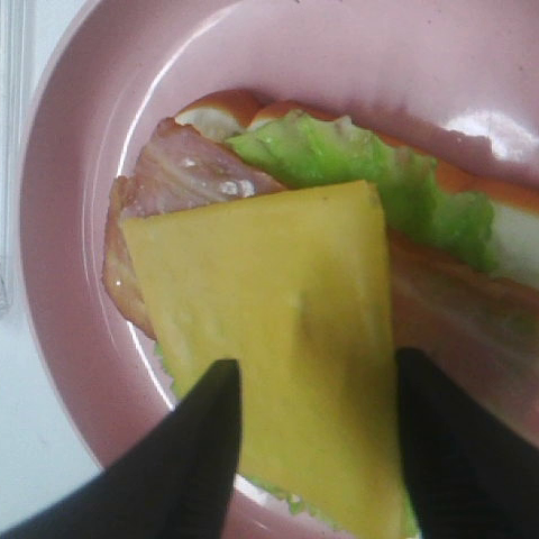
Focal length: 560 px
tip-to-plate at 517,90 offset (inches; count right and down and forward as positive) = (2.0, -2.3, 1.6)
TCP correction for the bacon at 522,354 (inches; count right and down as positive) = (1.9, -0.2)
EE-frame delta to the cheese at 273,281 (inches; count right and down and forward as positive) = (-0.3, -0.8, 0.6)
